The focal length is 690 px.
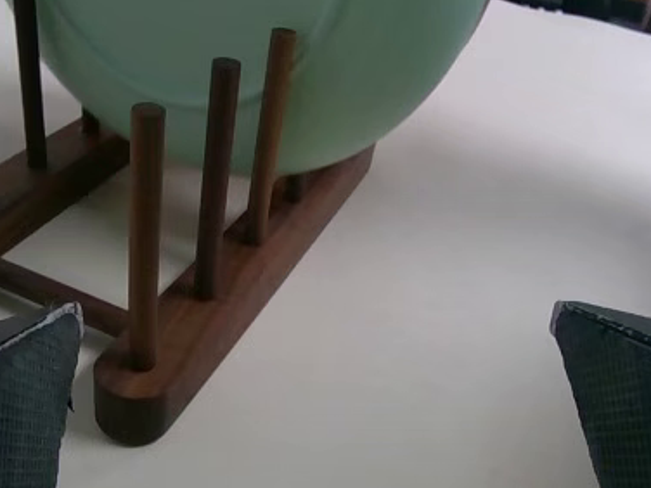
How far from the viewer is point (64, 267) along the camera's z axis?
0.813ft

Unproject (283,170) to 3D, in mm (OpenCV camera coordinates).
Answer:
(-16, -27, 251)

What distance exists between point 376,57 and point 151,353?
0.116 m

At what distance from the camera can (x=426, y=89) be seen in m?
0.239

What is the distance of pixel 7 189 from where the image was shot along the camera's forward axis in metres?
0.256

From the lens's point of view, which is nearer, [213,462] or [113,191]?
[213,462]

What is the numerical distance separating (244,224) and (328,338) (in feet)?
0.168

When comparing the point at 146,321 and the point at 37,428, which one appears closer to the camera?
the point at 37,428

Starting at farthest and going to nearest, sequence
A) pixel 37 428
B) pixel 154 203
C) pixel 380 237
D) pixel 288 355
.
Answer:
pixel 380 237 > pixel 288 355 > pixel 154 203 > pixel 37 428

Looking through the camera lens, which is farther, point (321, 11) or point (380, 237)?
point (380, 237)

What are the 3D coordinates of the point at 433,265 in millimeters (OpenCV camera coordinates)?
(45, 9, 294)

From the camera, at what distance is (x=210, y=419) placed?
20.3 centimetres

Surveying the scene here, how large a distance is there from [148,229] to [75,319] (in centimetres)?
7.3

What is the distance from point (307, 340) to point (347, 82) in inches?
3.49

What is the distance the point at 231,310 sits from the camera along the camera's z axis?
22.2 centimetres

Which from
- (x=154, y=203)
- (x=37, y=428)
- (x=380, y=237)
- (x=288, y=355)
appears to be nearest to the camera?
(x=37, y=428)

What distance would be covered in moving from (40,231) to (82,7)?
0.284ft

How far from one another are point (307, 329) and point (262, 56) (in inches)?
3.77

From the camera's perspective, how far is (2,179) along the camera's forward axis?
26.2 centimetres

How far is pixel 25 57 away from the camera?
251 mm

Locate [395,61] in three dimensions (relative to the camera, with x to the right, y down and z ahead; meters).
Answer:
(0.022, -0.058, 0.225)

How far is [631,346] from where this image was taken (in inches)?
3.40

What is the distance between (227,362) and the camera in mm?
225
